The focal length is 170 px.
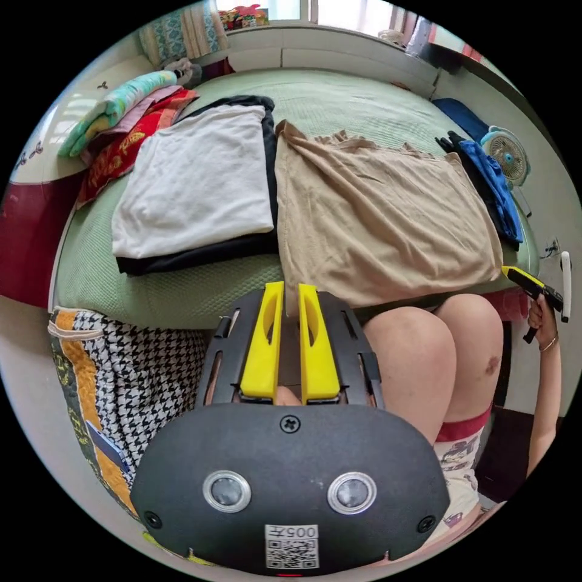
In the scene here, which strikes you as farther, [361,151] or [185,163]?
[361,151]

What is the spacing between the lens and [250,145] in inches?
9.50

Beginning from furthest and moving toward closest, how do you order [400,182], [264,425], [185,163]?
[400,182], [185,163], [264,425]

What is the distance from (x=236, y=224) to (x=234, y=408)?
24.9 centimetres

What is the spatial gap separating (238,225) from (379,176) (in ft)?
1.083

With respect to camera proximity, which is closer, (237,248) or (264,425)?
(264,425)

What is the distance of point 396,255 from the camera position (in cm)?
26.9

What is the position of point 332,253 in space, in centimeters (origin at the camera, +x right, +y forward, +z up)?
(6.4, 26.5, 6.9)

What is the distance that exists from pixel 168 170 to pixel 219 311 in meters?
0.299

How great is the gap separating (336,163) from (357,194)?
0.090 m

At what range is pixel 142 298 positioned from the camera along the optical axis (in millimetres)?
266

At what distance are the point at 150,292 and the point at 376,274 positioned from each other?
1.395 feet

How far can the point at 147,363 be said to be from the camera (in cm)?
36.5

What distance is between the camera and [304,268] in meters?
0.258

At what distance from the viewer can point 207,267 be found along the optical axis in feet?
0.889

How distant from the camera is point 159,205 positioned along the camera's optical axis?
21.1 cm

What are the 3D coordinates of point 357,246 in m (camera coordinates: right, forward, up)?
(0.109, 0.267, 0.083)

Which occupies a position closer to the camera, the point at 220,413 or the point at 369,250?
the point at 220,413

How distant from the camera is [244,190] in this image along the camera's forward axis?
0.244 m

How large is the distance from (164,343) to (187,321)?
0.257 meters

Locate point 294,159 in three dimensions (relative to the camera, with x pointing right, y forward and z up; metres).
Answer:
(0.003, 0.267, 0.265)

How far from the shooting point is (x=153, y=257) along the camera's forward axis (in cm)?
22.0

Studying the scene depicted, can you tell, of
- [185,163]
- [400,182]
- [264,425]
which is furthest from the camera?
[400,182]
